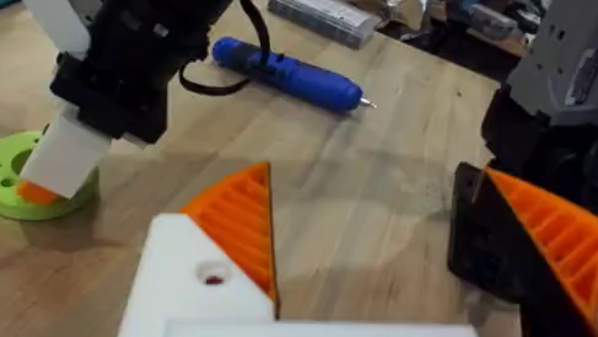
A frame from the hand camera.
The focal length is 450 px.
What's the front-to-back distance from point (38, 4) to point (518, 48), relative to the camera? 1498 millimetres.
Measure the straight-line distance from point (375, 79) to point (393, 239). 359 millimetres.
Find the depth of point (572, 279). 119 millimetres.
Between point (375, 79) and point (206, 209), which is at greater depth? Point (375, 79).
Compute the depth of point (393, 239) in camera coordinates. 433 millimetres.
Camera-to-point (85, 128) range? 252 millimetres.
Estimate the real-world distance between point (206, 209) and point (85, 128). 156 millimetres.
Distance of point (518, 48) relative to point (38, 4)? 1813 millimetres.
